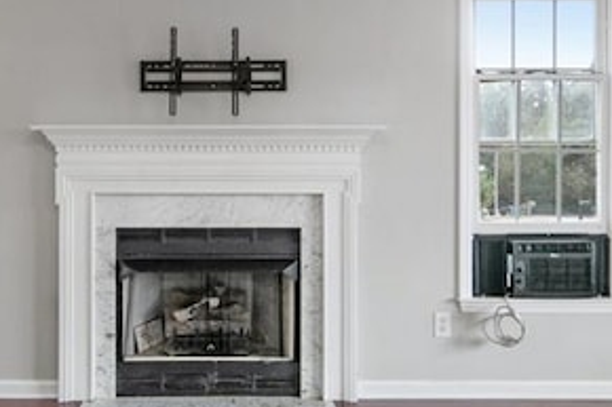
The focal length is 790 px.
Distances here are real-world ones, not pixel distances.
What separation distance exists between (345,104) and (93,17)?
1359mm

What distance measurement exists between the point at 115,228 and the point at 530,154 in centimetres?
220

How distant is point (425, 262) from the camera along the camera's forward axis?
421cm

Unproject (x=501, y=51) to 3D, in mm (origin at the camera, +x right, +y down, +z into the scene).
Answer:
(1005, -800, 4285)

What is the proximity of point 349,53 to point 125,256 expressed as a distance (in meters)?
1.54

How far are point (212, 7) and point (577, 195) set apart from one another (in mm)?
2141

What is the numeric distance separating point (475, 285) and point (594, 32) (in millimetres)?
1459

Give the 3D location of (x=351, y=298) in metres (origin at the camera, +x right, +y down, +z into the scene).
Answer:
(0.22, 0.48, 4.13)

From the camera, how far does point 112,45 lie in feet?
12.9

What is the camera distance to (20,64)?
3.87 m

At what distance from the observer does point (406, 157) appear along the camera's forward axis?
416 centimetres

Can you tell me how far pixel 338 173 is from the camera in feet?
13.4

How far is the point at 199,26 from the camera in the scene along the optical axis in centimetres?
398

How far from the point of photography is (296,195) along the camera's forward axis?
13.4 feet

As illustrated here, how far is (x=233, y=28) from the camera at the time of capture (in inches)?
157

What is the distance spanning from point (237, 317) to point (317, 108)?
3.84ft

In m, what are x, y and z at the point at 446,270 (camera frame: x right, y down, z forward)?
(0.70, 0.34, 4.23)

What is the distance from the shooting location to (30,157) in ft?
12.8
